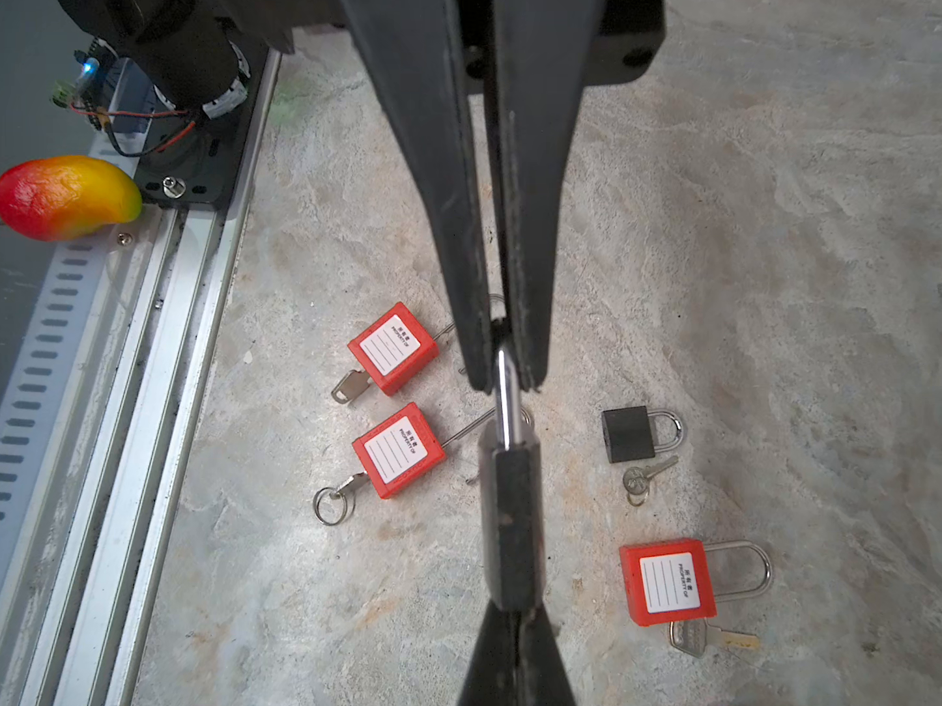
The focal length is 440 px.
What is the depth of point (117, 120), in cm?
33.3
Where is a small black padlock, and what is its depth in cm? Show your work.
Location: (632, 443)
Edges: (603, 437), (684, 426)
Apparent size = √((684 - 603)² + (437 - 426)²) = 82 px
True size ≈ 5.5 cm
Distance = focal length × true size / apparent size = 440 × 5.5 / 82 = 29.5 cm
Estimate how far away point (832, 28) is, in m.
0.373
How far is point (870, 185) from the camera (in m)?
0.336
